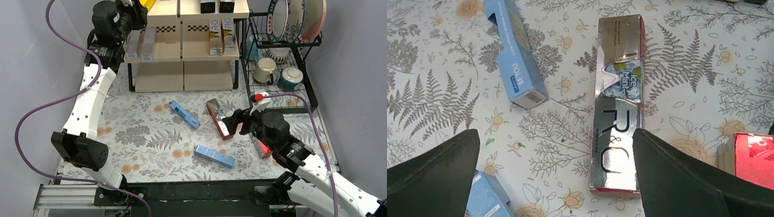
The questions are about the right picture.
Report the distance the silver-red carton at (620, 102) lies ahead of the fingertips along the gripper's heading.
(a) 20 cm (b) 11 cm (c) 6 cm
=> (b) 11 cm
does the gripper's pointing line pass within 5 cm of the silver-red carton at (620, 102)
(a) Yes (b) No
=> (b) No
